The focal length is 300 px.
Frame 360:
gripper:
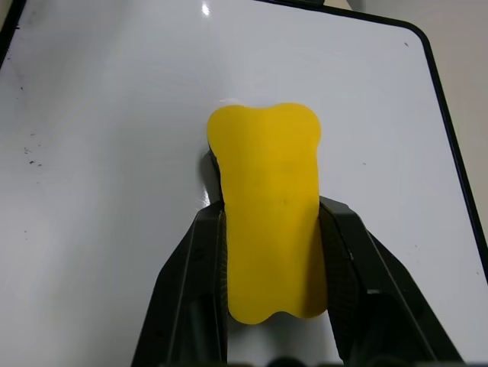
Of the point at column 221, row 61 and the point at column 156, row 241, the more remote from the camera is the point at column 221, row 61.
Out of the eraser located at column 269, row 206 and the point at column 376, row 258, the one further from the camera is the eraser located at column 269, row 206.
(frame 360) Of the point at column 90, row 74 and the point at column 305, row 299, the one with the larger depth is the point at column 90, row 74.
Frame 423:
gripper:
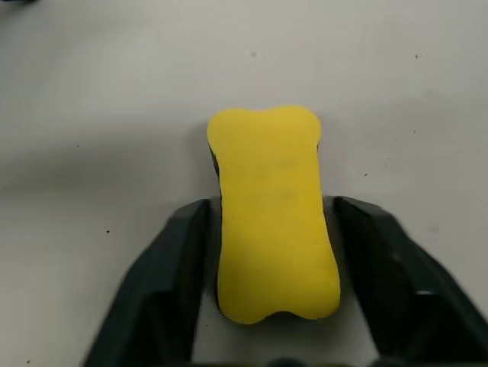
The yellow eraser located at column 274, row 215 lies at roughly 8.8 cm from the camera.
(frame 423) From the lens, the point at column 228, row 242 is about 8.6 cm away.
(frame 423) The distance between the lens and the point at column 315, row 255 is 8.3 cm.
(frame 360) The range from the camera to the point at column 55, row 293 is 8.9 cm.
